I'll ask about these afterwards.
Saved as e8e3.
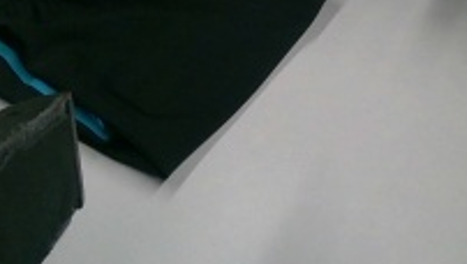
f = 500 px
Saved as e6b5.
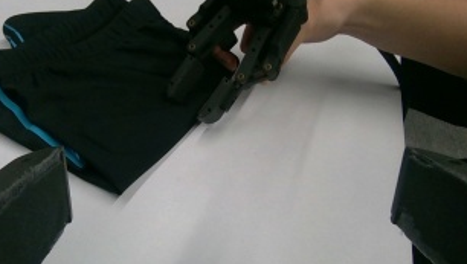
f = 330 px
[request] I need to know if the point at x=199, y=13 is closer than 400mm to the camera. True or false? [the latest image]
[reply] true
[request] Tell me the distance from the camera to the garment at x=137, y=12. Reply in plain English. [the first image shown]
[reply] 289mm.
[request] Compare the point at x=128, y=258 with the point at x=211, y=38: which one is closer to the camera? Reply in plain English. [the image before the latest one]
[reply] Closer: the point at x=128, y=258
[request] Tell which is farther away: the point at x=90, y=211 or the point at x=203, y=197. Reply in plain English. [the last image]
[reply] The farther one is the point at x=203, y=197.
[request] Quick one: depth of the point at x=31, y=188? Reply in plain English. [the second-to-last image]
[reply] 76mm from the camera.
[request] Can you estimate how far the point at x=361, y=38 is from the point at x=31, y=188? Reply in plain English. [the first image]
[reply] ~277mm
